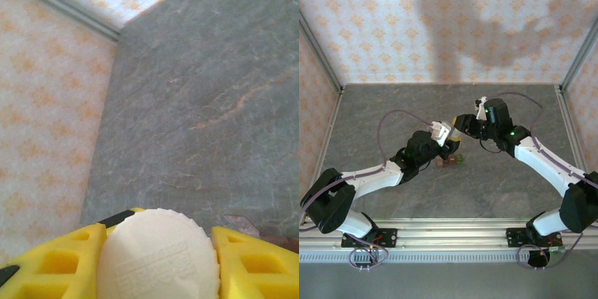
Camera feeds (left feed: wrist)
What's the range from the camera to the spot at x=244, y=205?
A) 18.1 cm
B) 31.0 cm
B
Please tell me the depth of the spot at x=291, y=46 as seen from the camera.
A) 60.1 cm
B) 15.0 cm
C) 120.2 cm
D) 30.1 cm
D
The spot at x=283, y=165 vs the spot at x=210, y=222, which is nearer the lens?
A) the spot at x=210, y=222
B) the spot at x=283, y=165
B
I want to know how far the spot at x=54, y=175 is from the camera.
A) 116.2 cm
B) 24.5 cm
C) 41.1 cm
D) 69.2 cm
D
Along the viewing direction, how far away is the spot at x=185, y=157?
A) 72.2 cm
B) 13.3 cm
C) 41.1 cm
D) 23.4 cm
C
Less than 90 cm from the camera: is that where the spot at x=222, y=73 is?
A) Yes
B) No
A
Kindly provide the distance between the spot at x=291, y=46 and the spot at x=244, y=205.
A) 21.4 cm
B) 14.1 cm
A
